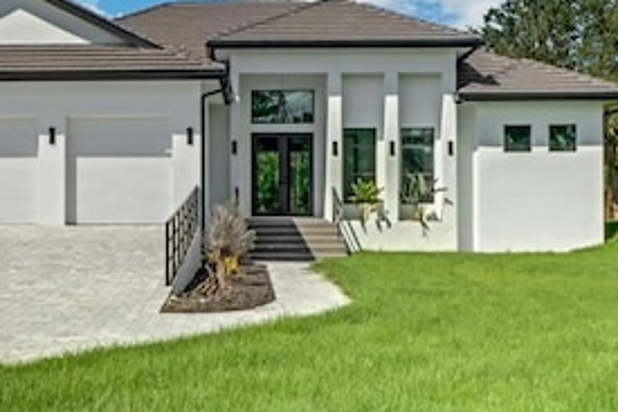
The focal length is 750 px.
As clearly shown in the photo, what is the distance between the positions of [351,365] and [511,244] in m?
14.8

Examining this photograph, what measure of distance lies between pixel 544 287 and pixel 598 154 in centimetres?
920

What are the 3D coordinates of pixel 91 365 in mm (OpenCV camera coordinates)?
(-1995, 1448, 6728)

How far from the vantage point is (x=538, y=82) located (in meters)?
21.3

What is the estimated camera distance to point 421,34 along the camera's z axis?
64.5 feet

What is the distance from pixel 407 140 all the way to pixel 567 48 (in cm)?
1931

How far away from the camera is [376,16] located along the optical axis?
67.1 feet

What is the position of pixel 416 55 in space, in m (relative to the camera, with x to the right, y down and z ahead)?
(2.73, -3.93, 19.82)

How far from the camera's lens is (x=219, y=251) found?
40.4ft

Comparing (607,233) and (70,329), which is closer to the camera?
(70,329)

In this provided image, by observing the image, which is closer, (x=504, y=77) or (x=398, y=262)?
(x=398, y=262)

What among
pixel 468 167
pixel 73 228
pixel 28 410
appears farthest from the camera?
pixel 468 167

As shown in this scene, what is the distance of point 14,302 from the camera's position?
1003cm

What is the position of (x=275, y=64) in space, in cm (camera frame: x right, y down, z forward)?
(-91, -366, 1928)

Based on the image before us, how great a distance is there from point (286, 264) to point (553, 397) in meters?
10.7

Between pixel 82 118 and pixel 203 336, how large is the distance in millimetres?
10571

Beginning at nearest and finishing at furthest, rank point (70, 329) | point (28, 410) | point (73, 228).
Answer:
point (28, 410), point (70, 329), point (73, 228)

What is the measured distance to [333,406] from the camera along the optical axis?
5496mm

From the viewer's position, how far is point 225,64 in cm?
1913

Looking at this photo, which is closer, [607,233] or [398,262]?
[398,262]

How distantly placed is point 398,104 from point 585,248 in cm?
624

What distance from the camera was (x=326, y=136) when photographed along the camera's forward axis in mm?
19812

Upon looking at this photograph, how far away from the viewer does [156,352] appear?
7.40 metres
